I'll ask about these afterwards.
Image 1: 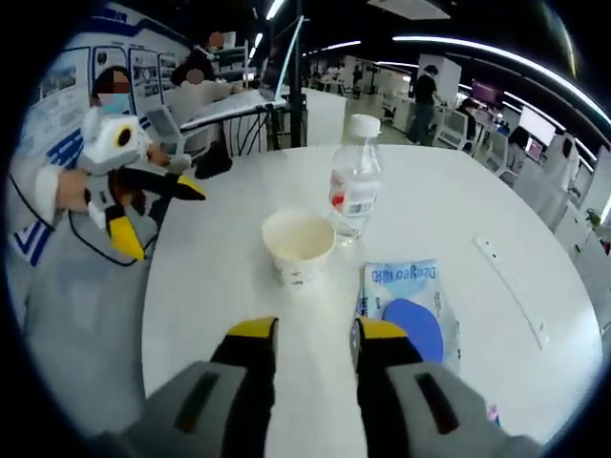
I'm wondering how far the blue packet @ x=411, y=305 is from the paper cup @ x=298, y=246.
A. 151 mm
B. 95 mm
A.

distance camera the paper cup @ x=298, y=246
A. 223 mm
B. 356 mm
A.

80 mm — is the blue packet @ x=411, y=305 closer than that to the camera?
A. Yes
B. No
B.

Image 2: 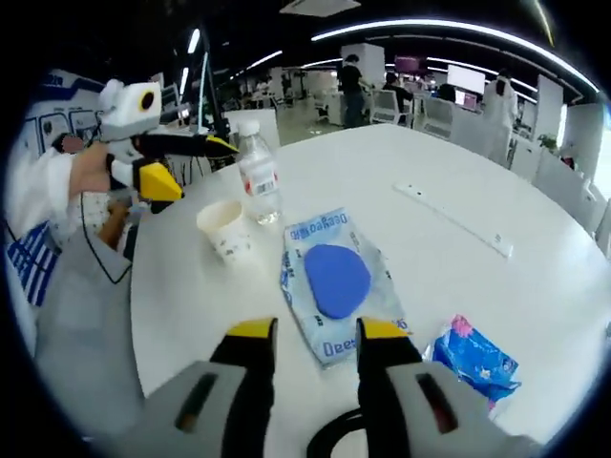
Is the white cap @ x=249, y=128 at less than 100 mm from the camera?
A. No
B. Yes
A.

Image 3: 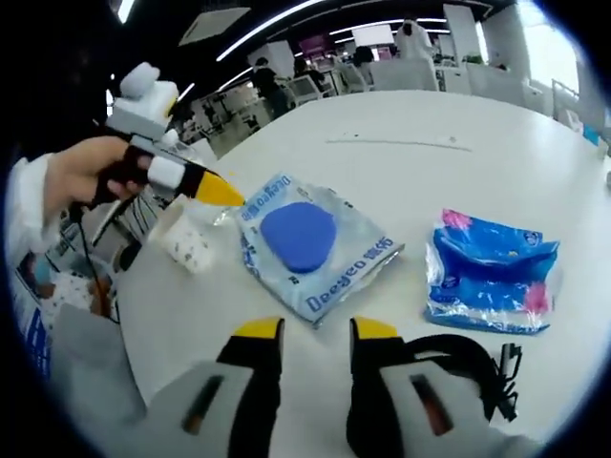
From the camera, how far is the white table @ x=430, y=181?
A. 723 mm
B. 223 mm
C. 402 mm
B.

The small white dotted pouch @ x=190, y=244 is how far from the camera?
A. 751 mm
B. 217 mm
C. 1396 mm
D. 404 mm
B.

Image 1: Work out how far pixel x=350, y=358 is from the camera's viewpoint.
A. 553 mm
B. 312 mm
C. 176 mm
C.

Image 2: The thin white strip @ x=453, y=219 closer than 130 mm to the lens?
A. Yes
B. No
B.

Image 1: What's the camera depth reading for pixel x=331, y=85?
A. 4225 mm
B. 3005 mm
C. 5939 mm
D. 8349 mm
A.

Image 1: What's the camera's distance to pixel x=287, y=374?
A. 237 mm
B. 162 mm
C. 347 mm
B.

